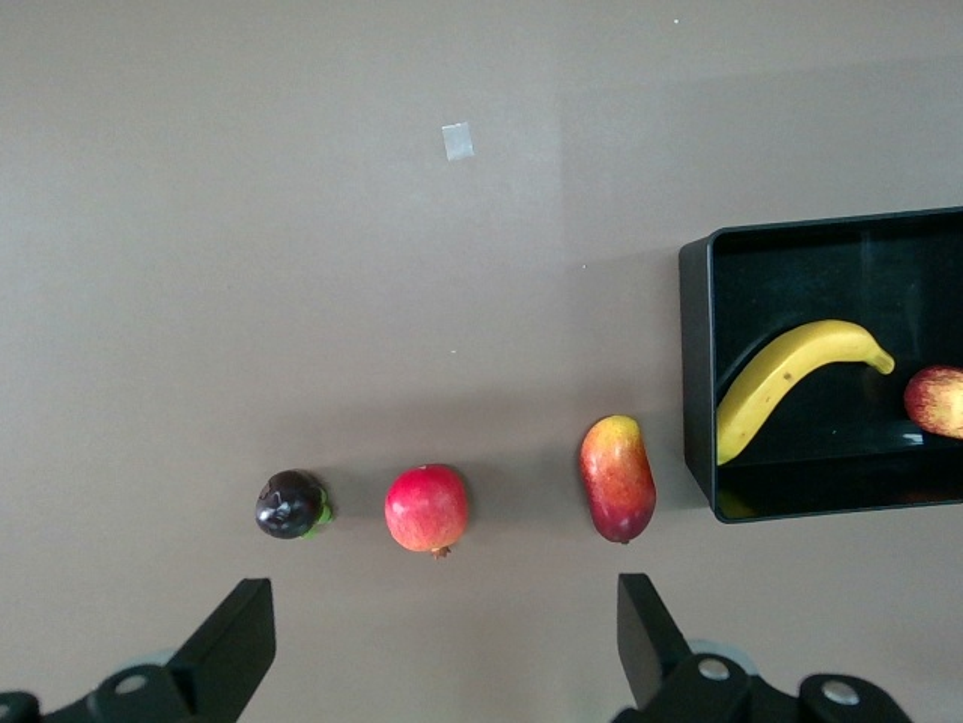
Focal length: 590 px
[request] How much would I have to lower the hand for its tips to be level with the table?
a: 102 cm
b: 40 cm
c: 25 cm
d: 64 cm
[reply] b
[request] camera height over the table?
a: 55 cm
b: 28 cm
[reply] a
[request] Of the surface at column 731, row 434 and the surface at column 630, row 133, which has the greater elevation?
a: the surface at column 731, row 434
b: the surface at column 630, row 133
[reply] a
